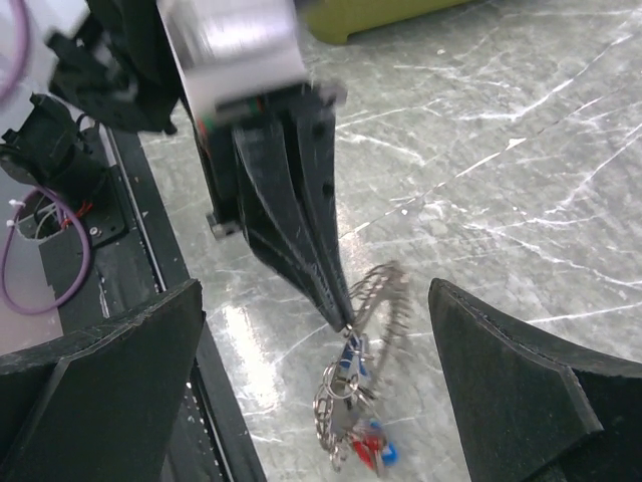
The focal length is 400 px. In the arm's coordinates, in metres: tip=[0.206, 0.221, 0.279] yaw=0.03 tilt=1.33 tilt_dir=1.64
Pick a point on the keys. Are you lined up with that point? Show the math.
Keys: pixel (373, 453)
Spot straight below the gripper: (339, 333)
Error right in the picture ≈ 0.007 m
Error up in the picture ≈ -0.067 m
Picture right, in the arm's axes = (cos(yaw), sin(yaw)) = (cos(0.03), sin(0.03)) = (1.000, 0.030)
Picture up, in the arm's axes = (-sin(yaw), cos(yaw)) = (-0.030, 1.000)
Move = error right × picture right + error up × picture up = 0.007 × (1.000, 0.030) + (-0.067) × (-0.030, 1.000) = (0.009, -0.067) m
New position = tip + move = (0.206, 0.221) + (0.009, -0.067) = (0.215, 0.154) m
Distance to move = √(0.009² + (-0.067)²) = 0.068 m
Lined up (within 0.02 m)? 0.068 ≥ 0.02, so no
